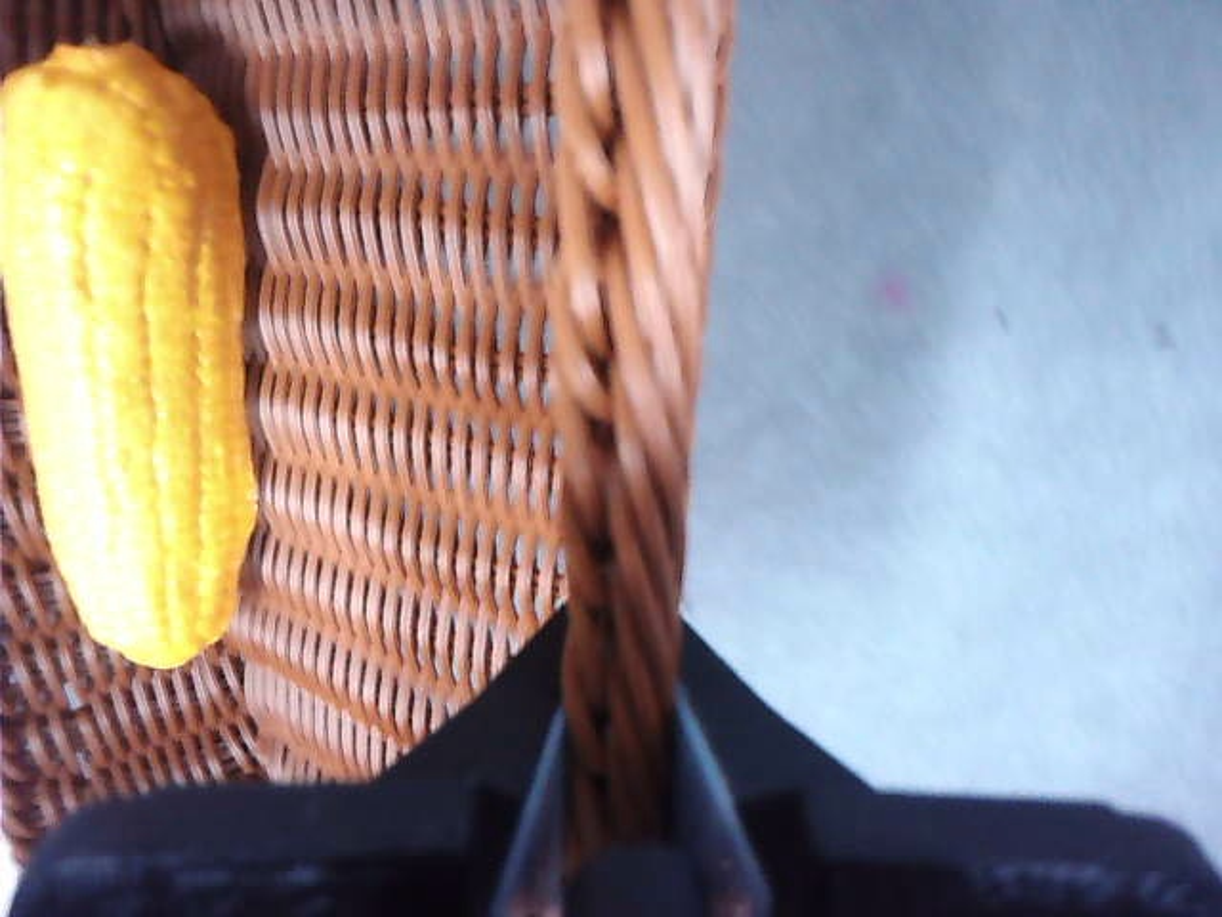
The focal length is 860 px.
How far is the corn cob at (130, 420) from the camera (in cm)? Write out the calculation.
Actual size ≈ 13.8 cm
Edge pixels: (111, 46), (143, 666)
Apparent size = √((143 - 111)² + (666 - 46)²) = 621 px
Distance from the camera = focal length × actual size / apparent size = 860 × 13.8 / 621 = 19.1 cm
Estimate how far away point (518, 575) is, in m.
0.180
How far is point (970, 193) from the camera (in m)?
0.290
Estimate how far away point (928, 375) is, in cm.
30.2
